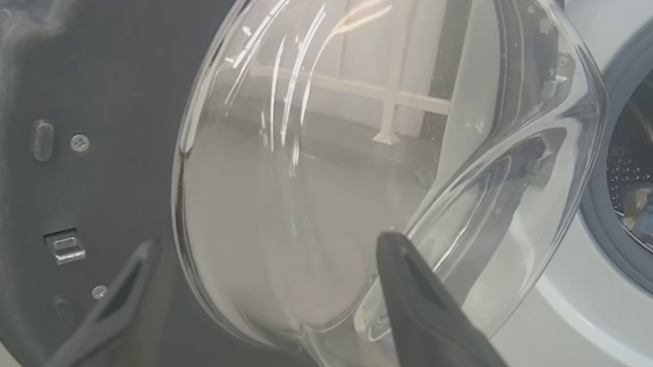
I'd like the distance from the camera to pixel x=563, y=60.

Somewhere near 30.1 centimetres.

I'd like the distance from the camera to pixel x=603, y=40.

Somewhere near 45.7 centimetres.

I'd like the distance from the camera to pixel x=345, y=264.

Somewhere near 25.9 centimetres.

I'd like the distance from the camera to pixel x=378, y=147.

Somewhere near 25.6 centimetres.

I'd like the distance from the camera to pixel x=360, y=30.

Somewhere near 23.1 centimetres.

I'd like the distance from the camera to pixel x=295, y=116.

Somewhere near 22.2 centimetres.

